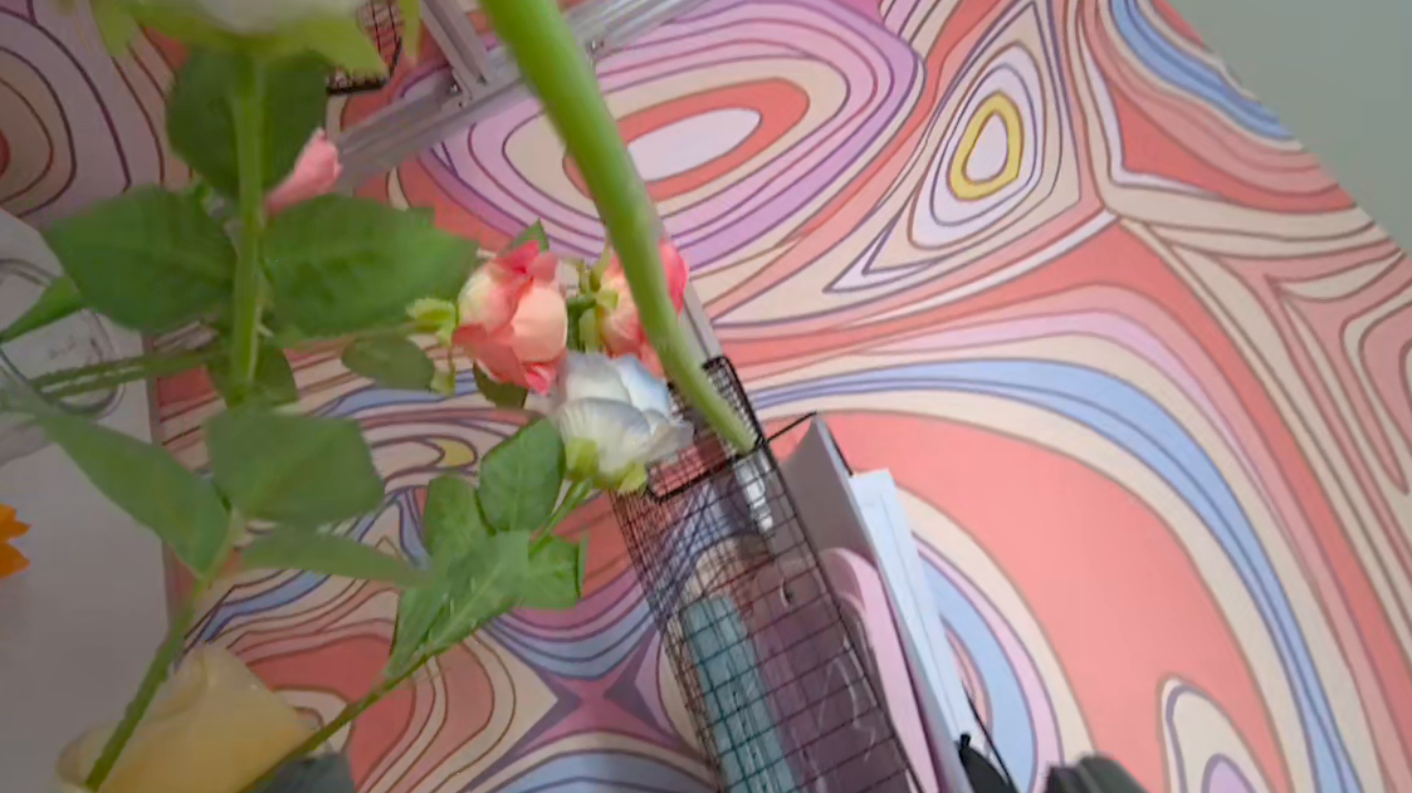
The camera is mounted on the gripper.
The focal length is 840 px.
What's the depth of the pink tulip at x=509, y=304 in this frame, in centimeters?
40.6
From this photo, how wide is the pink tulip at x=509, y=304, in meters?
0.052
